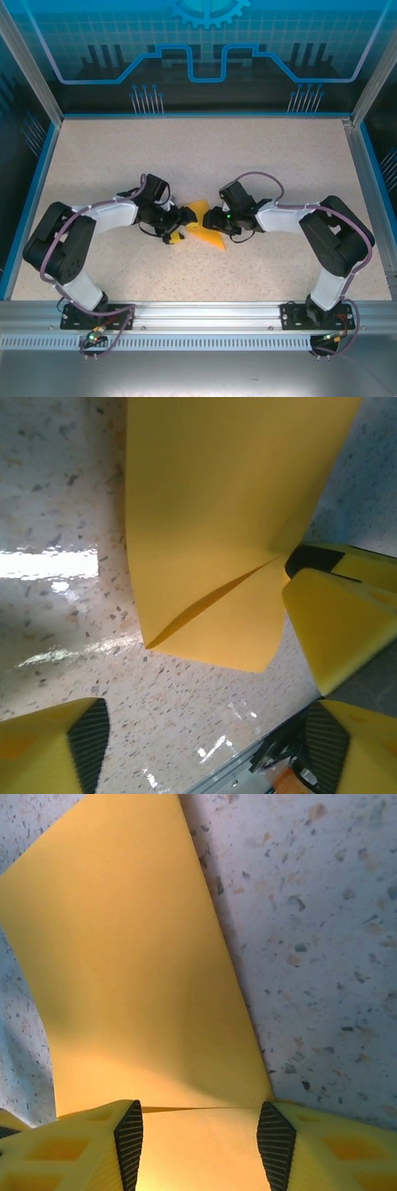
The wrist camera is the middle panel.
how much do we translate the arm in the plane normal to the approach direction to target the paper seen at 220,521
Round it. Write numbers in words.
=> Zero centimetres right, five centimetres up
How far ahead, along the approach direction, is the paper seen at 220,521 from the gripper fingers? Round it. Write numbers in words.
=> Four centimetres
